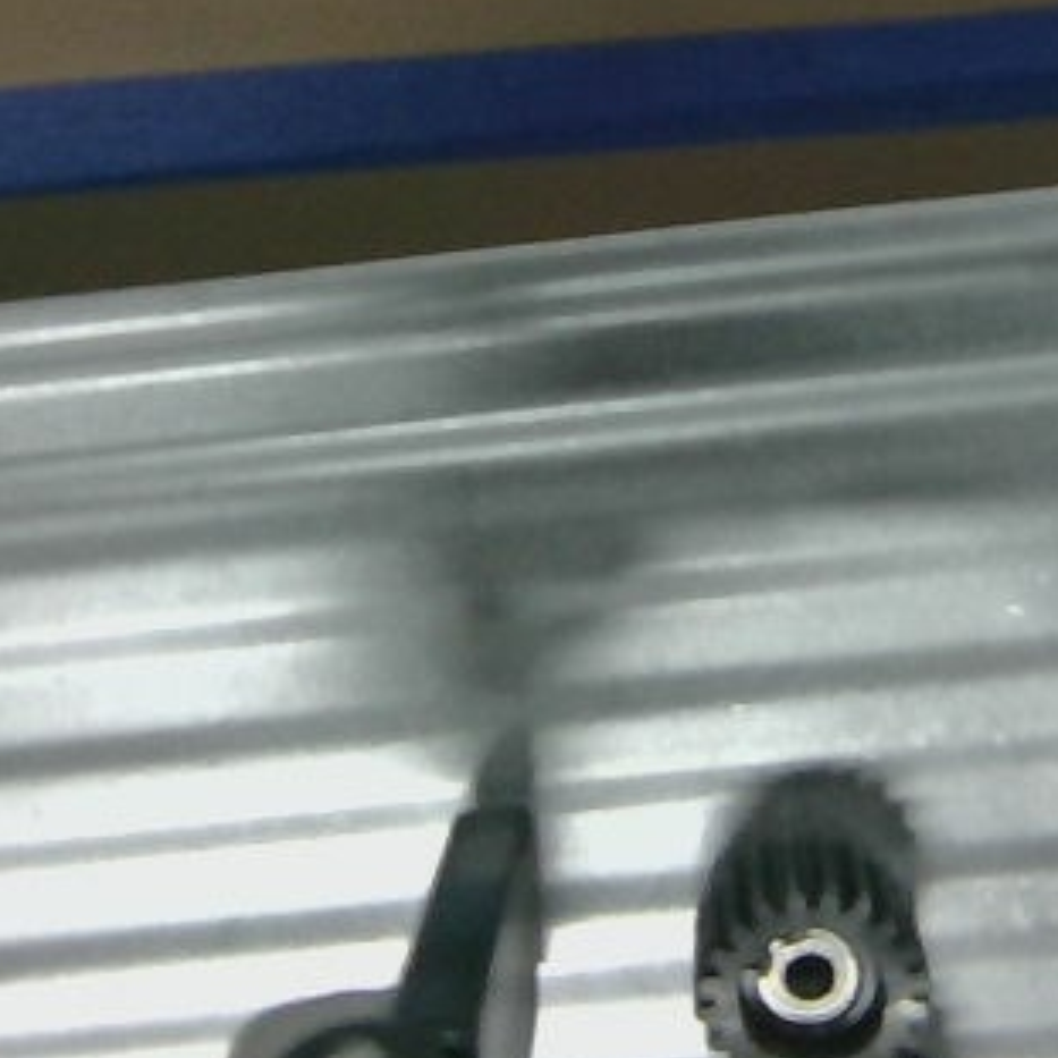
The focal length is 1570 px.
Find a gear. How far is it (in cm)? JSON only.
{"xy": [814, 984], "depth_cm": 15.0}
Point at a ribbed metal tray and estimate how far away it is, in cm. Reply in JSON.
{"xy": [73, 644], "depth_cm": 15.1}
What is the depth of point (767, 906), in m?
0.148
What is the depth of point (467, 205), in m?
0.150
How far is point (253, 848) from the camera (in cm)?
15.4
